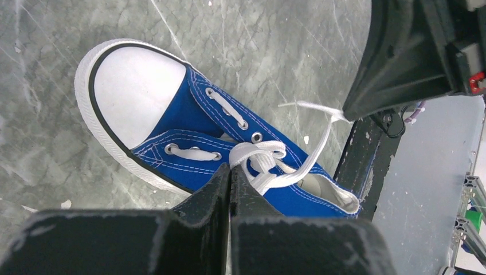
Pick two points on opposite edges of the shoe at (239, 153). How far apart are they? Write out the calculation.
Real size ≈ 24.8 cm
Edge pixels: (75, 80), (359, 207)
Size in pixels = sqrt((359 - 75)^2 + (207 - 80)^2) = 311 px
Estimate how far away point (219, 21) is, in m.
0.23
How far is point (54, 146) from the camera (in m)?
0.17
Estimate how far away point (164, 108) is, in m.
0.16
